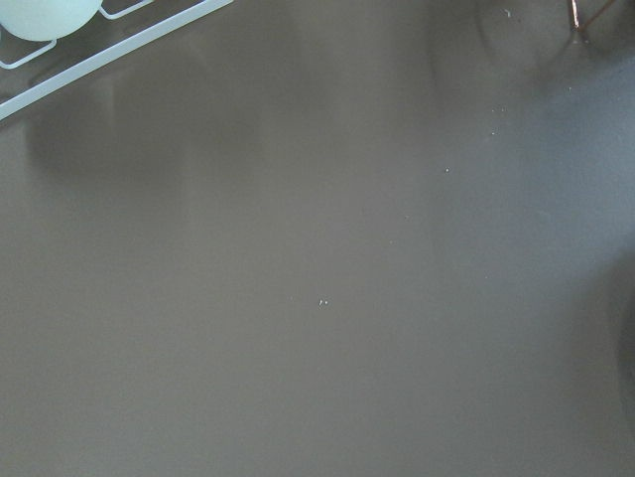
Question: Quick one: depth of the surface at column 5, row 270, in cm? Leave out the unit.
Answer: 34.4

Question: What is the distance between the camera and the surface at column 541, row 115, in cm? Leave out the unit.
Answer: 37.2

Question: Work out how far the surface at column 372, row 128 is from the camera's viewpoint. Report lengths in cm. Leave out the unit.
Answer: 36.6

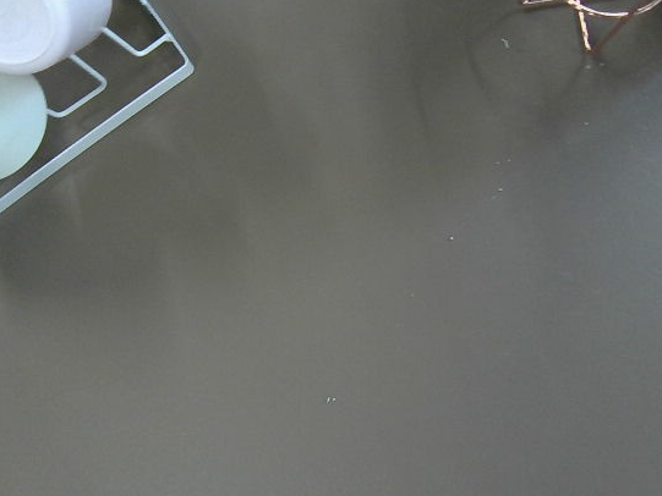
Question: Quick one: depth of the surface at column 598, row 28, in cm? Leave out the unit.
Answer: 37.5

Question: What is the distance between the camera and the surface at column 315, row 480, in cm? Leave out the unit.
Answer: 36.9

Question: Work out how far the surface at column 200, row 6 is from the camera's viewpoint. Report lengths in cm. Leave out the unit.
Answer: 39.7

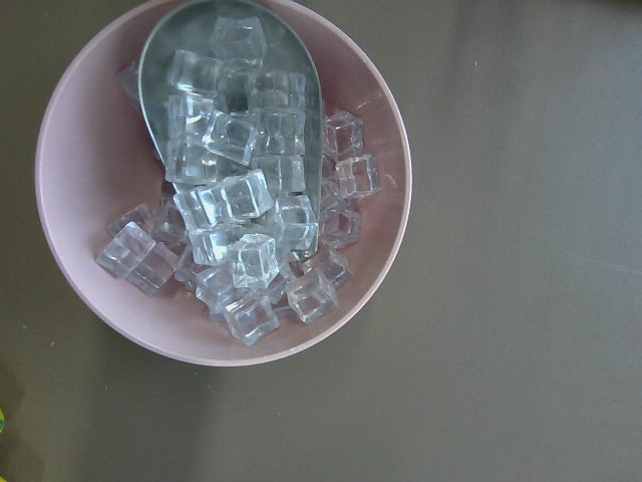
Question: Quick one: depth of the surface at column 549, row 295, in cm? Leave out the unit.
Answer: 35.0

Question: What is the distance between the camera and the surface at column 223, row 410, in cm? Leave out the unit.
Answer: 35.5

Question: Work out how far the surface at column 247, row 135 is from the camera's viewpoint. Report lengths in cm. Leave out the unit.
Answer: 25.2

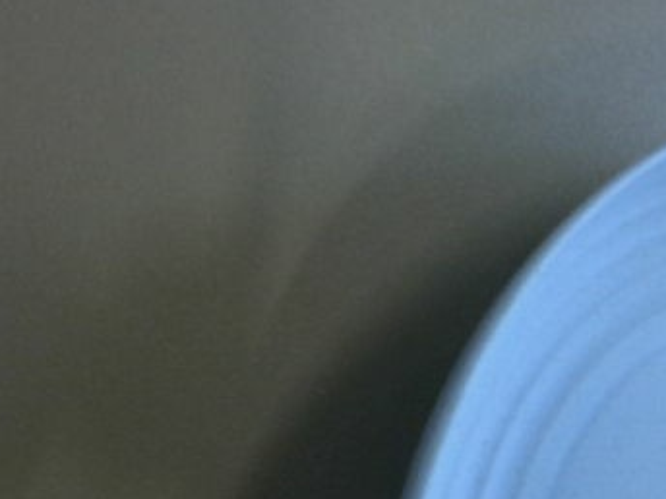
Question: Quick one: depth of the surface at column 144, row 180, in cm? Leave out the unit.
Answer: 16.3

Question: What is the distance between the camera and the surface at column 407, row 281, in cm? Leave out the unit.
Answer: 18.3

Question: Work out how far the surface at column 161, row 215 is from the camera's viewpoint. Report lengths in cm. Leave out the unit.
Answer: 16.4

